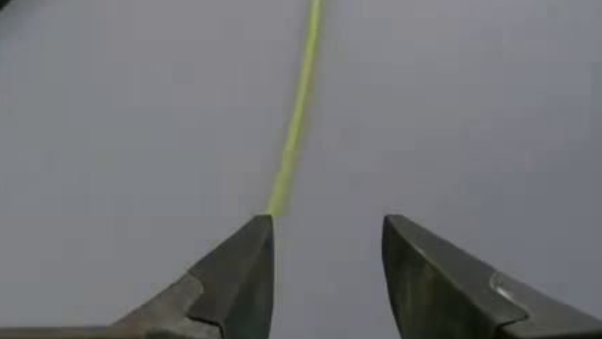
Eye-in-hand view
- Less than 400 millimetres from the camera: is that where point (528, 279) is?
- yes
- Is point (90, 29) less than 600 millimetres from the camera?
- yes
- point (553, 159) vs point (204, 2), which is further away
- Point (204, 2) lies farther out.
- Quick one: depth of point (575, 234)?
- About 186 millimetres from the camera.
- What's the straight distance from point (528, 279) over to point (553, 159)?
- Somewhere around 56 millimetres.
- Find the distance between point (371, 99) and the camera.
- Roughly 218 millimetres.
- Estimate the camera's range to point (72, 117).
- I'd estimate 226 millimetres.
